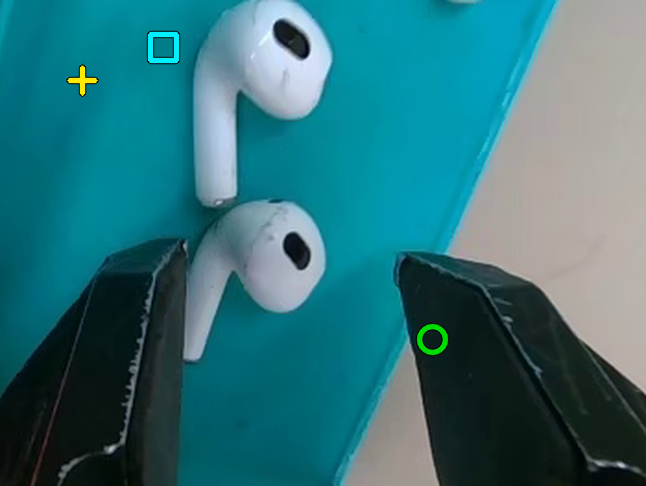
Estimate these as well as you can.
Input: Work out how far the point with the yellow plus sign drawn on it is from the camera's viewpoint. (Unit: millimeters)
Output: 96 mm.
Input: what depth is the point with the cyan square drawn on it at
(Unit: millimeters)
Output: 98 mm.
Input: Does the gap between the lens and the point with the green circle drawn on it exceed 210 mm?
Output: No.
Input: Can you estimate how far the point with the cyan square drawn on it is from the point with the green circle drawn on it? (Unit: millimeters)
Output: 53 mm.
